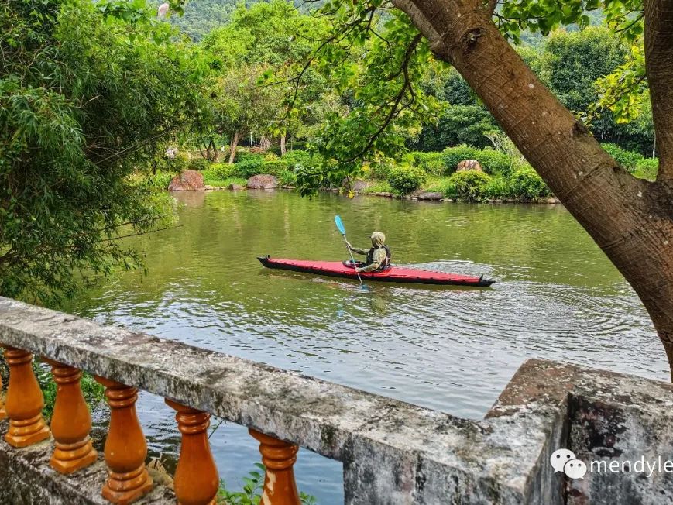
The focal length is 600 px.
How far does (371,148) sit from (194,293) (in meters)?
7.44

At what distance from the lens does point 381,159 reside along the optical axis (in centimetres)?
580

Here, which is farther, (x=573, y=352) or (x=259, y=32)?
(x=259, y=32)

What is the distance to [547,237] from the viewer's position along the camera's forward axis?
59.3ft

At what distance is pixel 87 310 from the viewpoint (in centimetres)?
1029

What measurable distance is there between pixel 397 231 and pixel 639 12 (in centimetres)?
1501

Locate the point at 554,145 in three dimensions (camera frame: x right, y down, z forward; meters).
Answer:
(0.84, -0.41, 2.32)

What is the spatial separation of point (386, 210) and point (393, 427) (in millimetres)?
23992

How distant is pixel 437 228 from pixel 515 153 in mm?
11970

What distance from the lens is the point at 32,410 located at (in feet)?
6.37

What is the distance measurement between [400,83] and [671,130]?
3.19 meters

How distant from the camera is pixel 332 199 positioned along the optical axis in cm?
2941

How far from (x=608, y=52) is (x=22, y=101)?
36.9 m

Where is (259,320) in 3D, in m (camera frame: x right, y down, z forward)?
(-1.33, 1.17, 10.35)

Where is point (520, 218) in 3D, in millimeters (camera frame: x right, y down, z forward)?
(6820, -1283, 22531)

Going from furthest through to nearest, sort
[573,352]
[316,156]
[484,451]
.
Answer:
[573,352]
[316,156]
[484,451]

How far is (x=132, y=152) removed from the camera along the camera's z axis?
596 centimetres

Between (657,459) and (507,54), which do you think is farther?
(507,54)

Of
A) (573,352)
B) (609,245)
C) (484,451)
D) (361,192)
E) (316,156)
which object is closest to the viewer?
(484,451)

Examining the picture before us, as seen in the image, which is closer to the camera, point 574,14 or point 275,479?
point 275,479

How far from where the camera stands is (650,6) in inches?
87.9

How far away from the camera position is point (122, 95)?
5373 mm

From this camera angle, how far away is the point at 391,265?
1364cm
